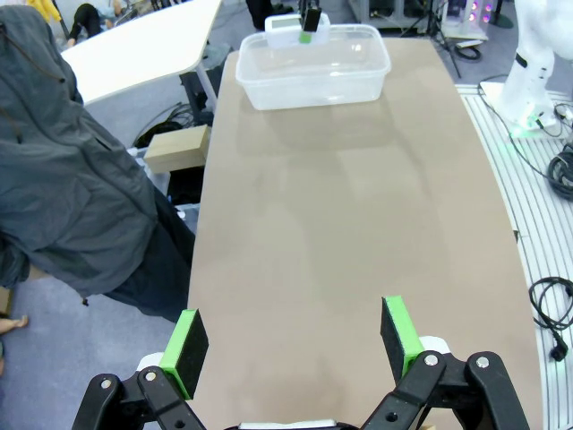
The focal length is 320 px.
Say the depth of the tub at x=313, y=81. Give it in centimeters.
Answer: The depth is 62.2 cm.
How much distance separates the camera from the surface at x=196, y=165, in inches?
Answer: Its depth is about 66.7 in.
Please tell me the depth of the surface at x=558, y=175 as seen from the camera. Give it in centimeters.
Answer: About 67.0 cm from the camera.
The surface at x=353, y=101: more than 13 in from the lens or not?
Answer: Yes.
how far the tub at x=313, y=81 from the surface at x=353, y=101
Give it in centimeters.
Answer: Around 11.5 cm.
